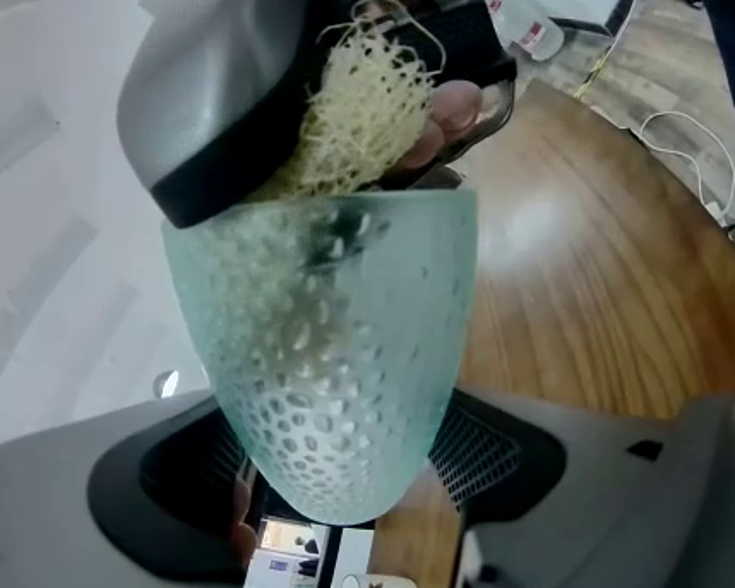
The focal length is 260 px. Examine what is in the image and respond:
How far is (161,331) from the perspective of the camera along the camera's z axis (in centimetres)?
362.6

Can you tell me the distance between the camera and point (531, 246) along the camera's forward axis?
1.135 feet

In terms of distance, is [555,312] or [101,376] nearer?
[555,312]

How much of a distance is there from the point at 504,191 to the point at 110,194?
3.186m

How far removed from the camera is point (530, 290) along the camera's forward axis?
329 millimetres

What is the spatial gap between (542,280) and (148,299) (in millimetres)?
4501

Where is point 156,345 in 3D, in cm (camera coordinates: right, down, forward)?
(-353.7, 98.2, 354.9)

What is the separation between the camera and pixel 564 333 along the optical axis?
0.263 metres

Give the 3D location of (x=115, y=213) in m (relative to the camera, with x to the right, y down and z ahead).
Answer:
(-2.677, -0.811, 1.908)

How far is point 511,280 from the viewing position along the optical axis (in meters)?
0.367

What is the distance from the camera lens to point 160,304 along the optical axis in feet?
10.452

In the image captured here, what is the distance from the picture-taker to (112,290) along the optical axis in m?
2.541

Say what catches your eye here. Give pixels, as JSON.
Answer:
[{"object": "cup", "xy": [340, 342]}, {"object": "scrubber", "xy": [365, 105]}]

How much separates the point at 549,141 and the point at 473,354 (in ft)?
1.196

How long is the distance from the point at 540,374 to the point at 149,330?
4.873 meters

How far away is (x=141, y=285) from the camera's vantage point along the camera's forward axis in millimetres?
2877

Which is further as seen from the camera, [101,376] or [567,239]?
[101,376]
